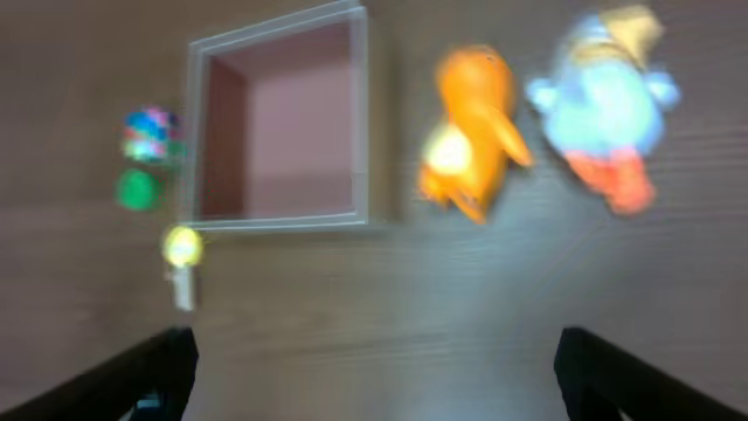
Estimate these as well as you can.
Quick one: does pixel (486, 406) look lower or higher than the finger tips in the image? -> lower
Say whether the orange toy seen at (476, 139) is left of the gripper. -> no
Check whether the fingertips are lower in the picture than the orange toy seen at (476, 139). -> yes
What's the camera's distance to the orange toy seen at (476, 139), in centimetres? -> 30.4 cm
